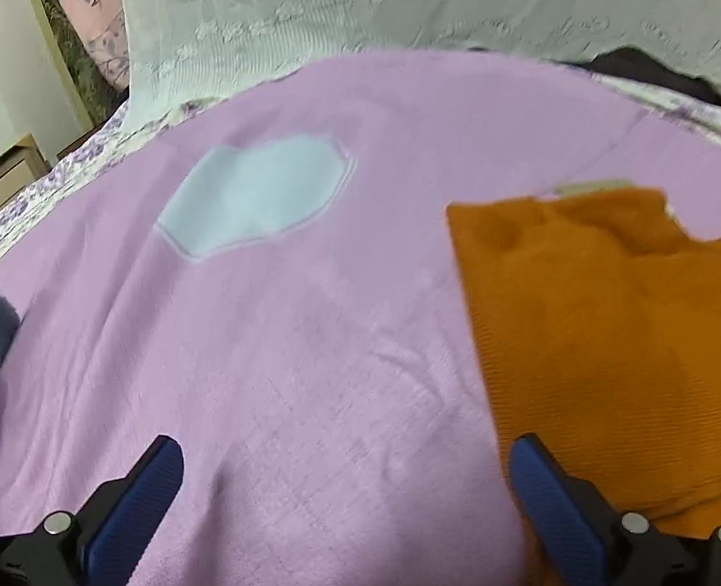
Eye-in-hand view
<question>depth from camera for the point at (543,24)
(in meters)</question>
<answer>0.416 m, roughly.</answer>
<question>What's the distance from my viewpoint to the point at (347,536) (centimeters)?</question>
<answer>I'd estimate 9.9 cm.</answer>
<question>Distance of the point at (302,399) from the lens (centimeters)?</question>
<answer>Estimated at 13.9 cm.</answer>
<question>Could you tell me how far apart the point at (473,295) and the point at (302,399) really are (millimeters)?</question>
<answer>Best guess: 73 mm.</answer>
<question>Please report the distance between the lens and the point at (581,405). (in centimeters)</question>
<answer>Approximately 10.4 cm.</answer>
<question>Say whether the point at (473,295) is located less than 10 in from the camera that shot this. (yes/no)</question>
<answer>yes</answer>
